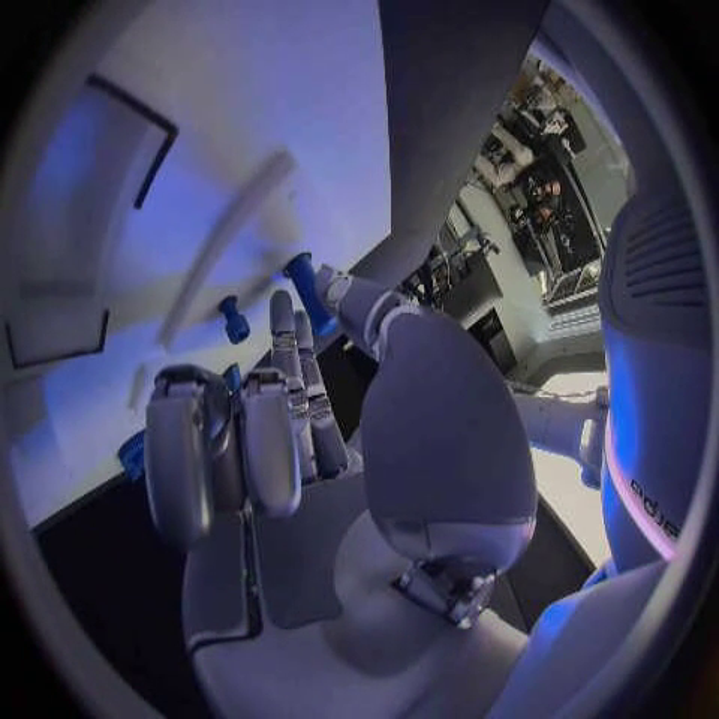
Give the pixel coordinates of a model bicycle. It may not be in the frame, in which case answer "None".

None

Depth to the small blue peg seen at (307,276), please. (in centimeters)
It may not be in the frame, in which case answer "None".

11.8 cm.

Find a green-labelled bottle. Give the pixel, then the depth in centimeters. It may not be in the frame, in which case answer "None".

None

